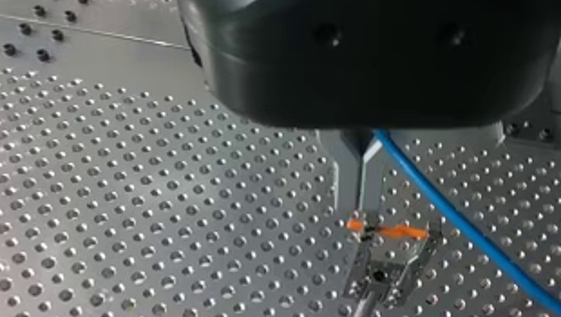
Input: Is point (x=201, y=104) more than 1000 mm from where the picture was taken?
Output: no
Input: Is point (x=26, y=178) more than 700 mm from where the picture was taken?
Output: no
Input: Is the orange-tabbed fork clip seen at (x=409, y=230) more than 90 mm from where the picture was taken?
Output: yes
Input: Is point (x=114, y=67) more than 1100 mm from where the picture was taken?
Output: no
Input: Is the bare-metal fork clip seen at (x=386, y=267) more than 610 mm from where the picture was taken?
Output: no
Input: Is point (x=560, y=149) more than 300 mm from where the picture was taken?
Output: yes
